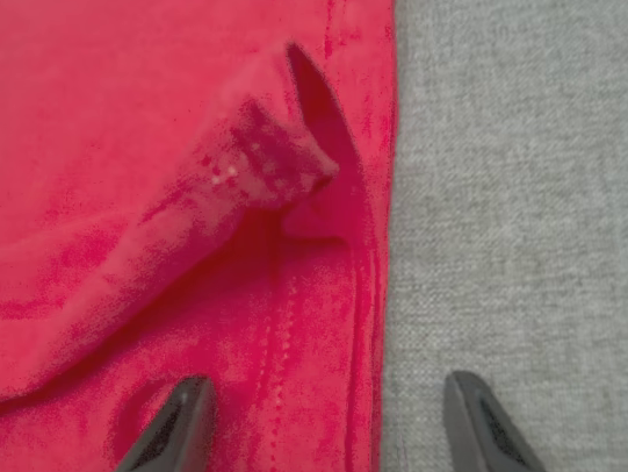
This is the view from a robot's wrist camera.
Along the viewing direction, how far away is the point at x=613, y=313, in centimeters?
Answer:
9.2 centimeters
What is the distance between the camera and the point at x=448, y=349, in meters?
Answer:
0.097 meters
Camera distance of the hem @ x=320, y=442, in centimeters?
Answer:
9.4 centimeters
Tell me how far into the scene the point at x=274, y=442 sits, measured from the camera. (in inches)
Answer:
3.9 inches
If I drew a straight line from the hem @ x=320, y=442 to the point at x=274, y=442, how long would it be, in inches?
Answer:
0.4 inches
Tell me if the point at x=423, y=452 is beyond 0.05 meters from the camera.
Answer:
Yep
